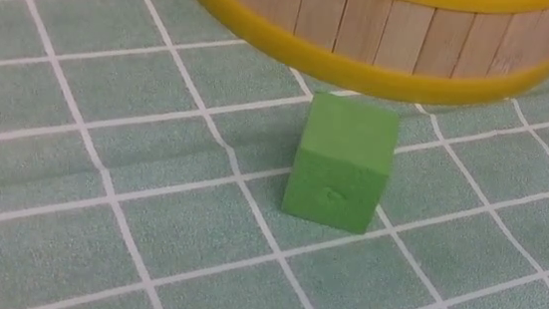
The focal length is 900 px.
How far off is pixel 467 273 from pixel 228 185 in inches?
3.76

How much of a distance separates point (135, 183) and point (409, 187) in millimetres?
107

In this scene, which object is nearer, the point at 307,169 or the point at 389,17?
the point at 307,169

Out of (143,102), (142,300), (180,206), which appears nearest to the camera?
(142,300)

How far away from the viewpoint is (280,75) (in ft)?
1.289

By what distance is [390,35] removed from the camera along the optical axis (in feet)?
1.231

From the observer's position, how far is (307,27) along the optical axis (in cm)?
38.5

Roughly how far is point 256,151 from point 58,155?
73 mm

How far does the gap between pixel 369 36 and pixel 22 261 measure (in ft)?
0.543

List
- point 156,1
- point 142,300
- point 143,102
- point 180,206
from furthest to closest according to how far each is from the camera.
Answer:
point 156,1
point 143,102
point 180,206
point 142,300

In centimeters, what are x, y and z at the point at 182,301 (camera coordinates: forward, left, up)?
(30.0, 3.0, -4.9)

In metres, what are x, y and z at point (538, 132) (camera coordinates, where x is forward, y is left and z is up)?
(0.399, -0.119, 0.011)

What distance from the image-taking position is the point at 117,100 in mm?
363

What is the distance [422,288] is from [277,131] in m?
0.091

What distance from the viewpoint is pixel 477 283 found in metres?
0.328

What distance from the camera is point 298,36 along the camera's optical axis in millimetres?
389

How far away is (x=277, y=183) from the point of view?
346 mm

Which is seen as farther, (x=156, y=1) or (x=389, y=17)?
(x=156, y=1)

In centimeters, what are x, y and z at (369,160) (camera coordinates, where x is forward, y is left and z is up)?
(31.6, -3.3, -0.2)

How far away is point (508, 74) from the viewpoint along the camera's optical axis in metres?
0.399

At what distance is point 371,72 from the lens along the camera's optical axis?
0.388m

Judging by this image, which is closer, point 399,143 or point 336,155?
point 336,155

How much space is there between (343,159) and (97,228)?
87mm
